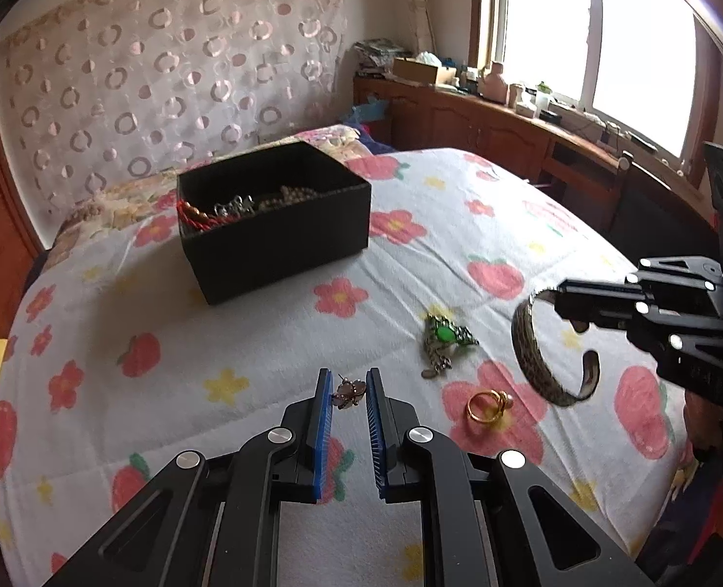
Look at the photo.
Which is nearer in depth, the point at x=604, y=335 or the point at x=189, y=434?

point at x=189, y=434

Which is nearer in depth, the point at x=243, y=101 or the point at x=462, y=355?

point at x=462, y=355

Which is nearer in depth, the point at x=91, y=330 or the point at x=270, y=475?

point at x=270, y=475

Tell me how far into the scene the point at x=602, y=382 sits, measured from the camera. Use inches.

6.0

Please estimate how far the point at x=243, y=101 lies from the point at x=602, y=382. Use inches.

83.9

